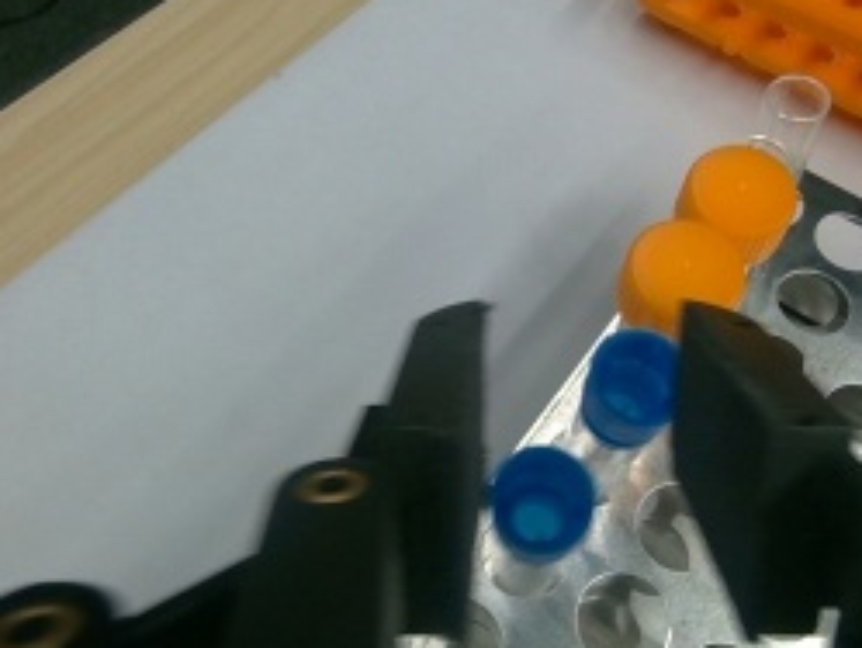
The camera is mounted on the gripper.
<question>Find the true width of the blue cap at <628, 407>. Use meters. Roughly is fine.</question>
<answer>0.01</answer>
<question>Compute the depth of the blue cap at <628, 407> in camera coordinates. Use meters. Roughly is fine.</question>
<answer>0.10</answer>
